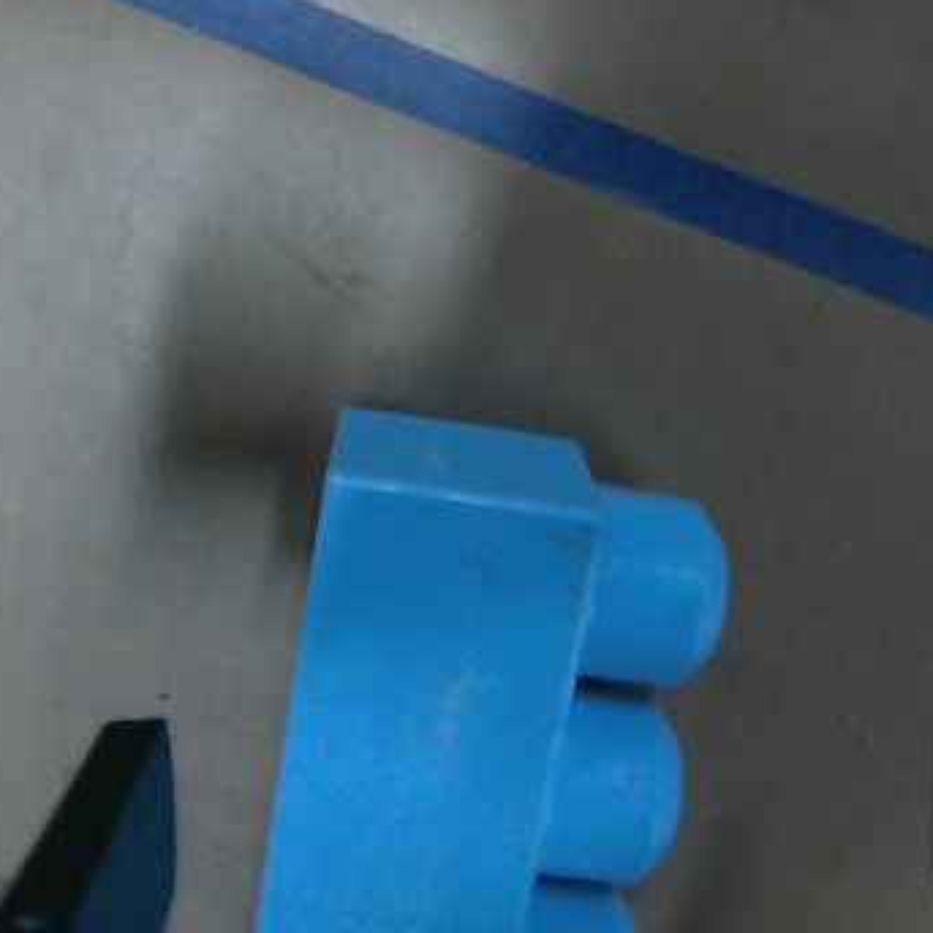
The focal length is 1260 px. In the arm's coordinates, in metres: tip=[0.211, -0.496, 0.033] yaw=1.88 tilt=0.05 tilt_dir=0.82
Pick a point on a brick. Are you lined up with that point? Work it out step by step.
Brick: pixel (461, 689)
Where the gripper would land: (557, 699)
Gap right in the picture ≈ -0.013 m
Gap up in the picture ≈ 0.002 m
Picture right, in the arm's axes = (cos(yaw), sin(yaw)) = (cos(1.88), sin(1.88)) = (-0.304, 0.953)
Picture up, in the arm's axes = (-sin(yaw), cos(yaw)) = (-0.953, -0.304)
Move = gap right × picture right + gap up × picture up = -0.013 × (-0.304, 0.953) + 0.002 × (-0.953, -0.304) = (0.002, -0.013) m
New position = tip + move = (0.211, -0.496) + (0.002, -0.013) = (0.213, -0.509) m
Distance to move = √(0.002² + (-0.013)²) = 0.013 m
Lined up (within 0.02 m)? 0.013 < 0.02, so yes
